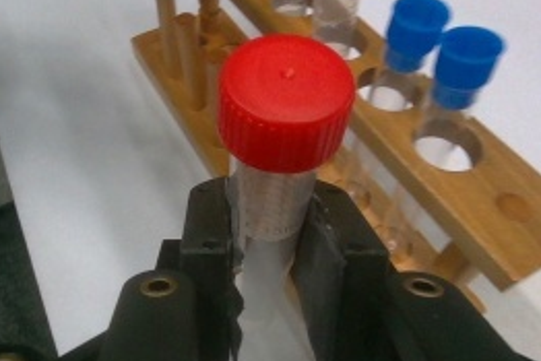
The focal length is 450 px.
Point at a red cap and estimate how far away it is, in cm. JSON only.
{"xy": [285, 91], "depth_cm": 5.4}
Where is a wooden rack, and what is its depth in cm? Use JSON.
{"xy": [511, 221], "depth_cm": 13.1}
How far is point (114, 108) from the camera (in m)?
0.278
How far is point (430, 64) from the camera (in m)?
0.292
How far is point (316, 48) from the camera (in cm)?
5.8
